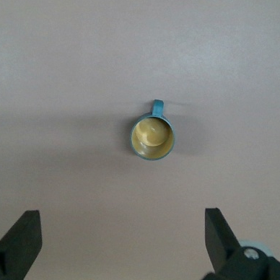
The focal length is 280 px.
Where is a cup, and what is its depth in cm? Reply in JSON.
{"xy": [152, 138], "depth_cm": 58.9}
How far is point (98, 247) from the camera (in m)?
0.626
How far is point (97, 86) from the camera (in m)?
0.589
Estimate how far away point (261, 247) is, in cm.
60.2
